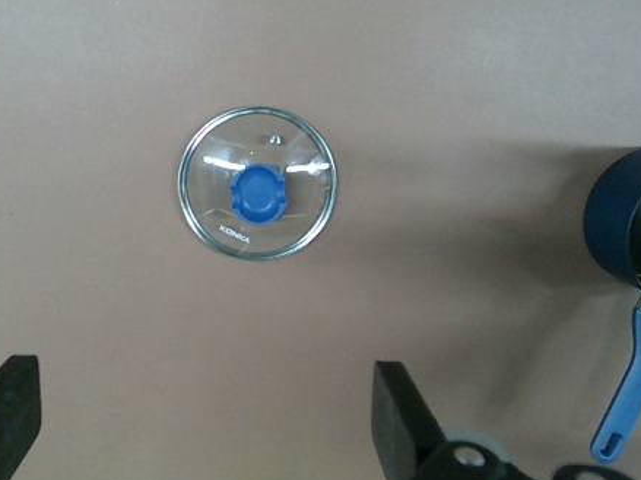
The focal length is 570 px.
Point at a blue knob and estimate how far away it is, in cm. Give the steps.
Location: (259, 187)
Edges: (256, 164), (261, 223)
Span in the image = √((261 - 256)² + (223 - 164)²) = 59 px
Real span ≈ 6.0 cm
Depth = focal length × real span / span in the image = 570 × 6.0 / 59 = 58.0 cm
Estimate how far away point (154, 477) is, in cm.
68.4
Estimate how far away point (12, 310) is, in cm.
64.7
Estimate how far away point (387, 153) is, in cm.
62.0
